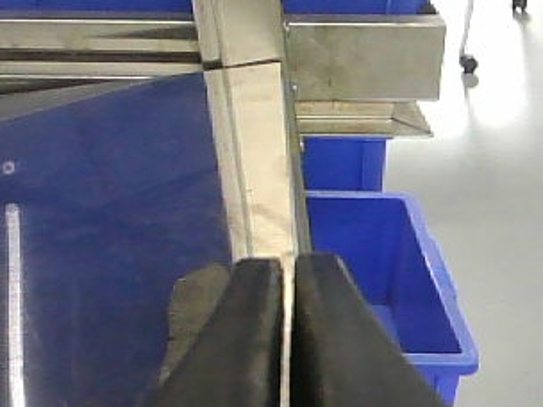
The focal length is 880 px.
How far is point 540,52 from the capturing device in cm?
276.2

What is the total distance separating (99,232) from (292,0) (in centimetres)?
35.2

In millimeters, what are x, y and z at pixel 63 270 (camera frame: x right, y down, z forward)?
(-103, 33, 450)

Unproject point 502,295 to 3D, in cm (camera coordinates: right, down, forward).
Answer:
(45.4, 17.8, 177.4)

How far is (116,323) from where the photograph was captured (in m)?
0.407

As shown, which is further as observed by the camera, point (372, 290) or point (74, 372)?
point (372, 290)

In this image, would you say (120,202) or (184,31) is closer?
(120,202)

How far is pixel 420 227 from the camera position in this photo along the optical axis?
128.1 centimetres

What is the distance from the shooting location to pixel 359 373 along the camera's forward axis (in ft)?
0.292

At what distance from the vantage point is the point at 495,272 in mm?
1844

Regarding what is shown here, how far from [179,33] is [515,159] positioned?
5.510 feet

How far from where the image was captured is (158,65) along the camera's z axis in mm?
689

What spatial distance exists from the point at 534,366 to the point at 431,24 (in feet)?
3.370

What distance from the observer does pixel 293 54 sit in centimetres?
72.5

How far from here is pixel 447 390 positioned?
1047 mm

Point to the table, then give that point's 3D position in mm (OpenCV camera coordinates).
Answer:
(116, 218), at (-84, 8, 490)

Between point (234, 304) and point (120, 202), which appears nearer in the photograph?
point (234, 304)

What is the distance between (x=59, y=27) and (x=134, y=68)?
68 millimetres
